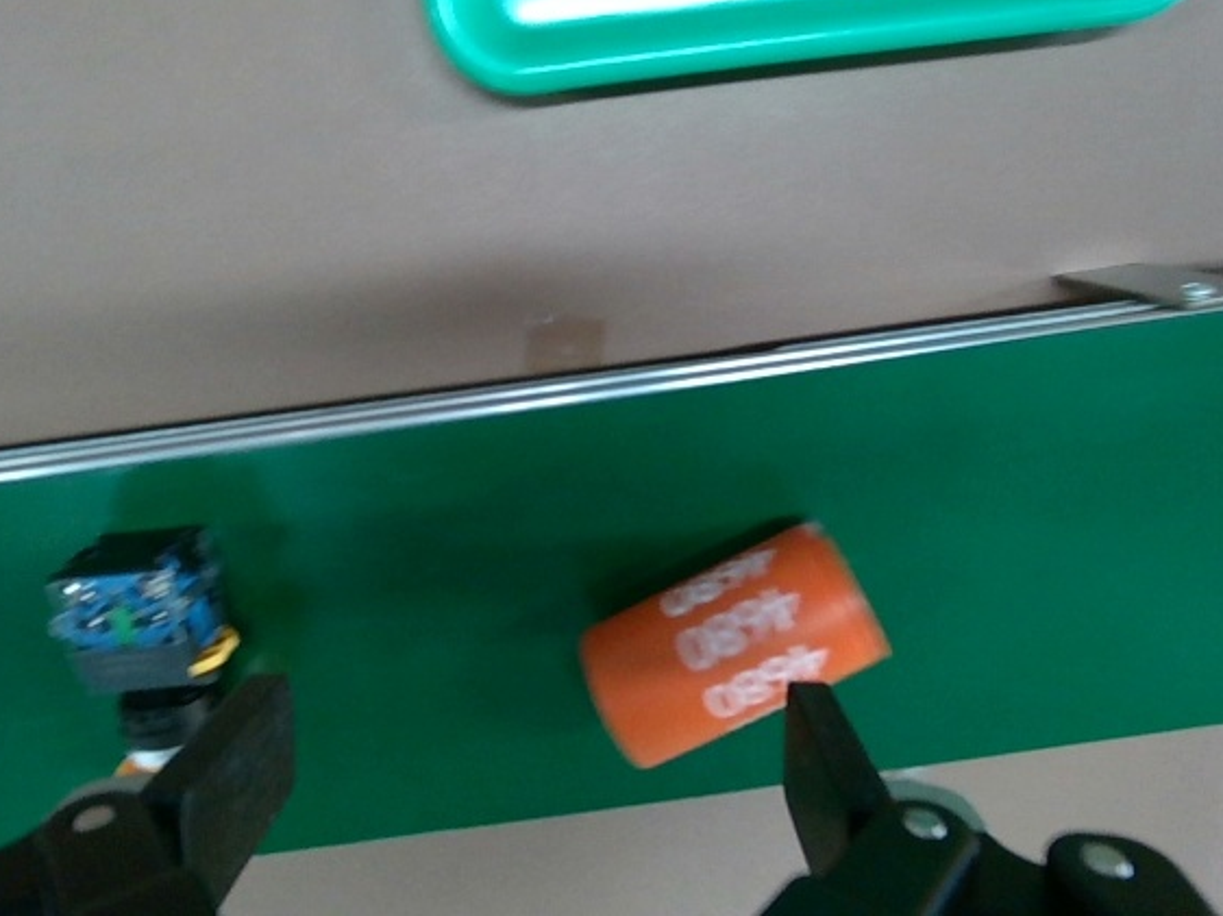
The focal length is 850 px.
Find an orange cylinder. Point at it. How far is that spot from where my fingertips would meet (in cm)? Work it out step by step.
Where the fingertips would meet: at (546, 703), depth: about 16.4 cm
Orange cylinder: at (734, 642), depth: about 23.2 cm
Forward = object depth - fingertip depth = 23.2 - 16.4 = 6.8 cm
Right of the fingertips: about 4.7 cm
Down from the fingertips: about 0.8 cm
Straight-line distance = sqrt(forward^2 + right^2 + down^2) = sqrt(6.8^2 + 4.7^2 + 0.8^2) = 8.3 cm
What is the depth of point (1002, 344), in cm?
24.8
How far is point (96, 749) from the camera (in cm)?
27.7
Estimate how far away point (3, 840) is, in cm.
28.7
